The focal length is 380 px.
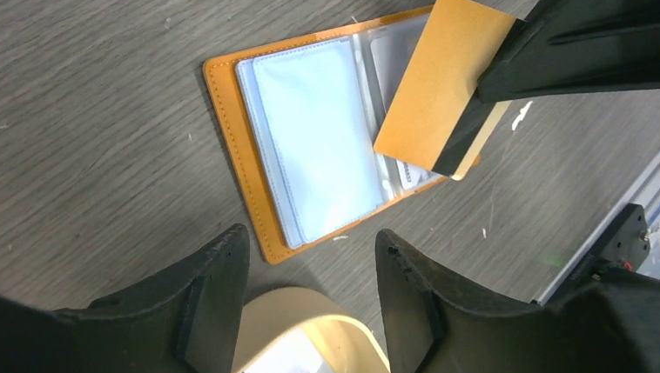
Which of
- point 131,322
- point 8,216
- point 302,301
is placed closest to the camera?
point 131,322

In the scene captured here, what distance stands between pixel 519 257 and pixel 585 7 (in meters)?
0.21

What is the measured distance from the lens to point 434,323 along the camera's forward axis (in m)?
0.07

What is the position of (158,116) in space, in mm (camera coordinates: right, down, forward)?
(-73, -30, 158)

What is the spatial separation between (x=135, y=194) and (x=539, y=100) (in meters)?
0.28

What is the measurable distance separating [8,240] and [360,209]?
15.6 centimetres

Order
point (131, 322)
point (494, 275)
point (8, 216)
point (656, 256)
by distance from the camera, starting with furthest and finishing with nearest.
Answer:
point (656, 256)
point (494, 275)
point (8, 216)
point (131, 322)

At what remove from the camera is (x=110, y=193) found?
153mm

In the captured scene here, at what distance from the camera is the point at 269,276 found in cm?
19.6

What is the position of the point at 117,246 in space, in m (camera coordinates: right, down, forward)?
(-0.092, 0.026, 0.158)

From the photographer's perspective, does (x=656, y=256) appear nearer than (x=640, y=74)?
No

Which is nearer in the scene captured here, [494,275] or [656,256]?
[494,275]

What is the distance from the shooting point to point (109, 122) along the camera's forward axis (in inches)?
5.86

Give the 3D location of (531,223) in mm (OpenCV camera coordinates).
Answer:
(162, 29, 306)

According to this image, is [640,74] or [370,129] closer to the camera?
[640,74]

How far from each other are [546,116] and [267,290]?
24.6cm

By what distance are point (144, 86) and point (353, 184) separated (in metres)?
0.11

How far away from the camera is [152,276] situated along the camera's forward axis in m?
0.09

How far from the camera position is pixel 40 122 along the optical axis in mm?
137

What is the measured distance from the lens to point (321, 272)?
21.2 centimetres

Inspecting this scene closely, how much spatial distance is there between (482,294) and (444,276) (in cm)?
1.4

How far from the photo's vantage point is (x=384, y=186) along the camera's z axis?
212 millimetres

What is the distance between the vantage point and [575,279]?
0.35 metres
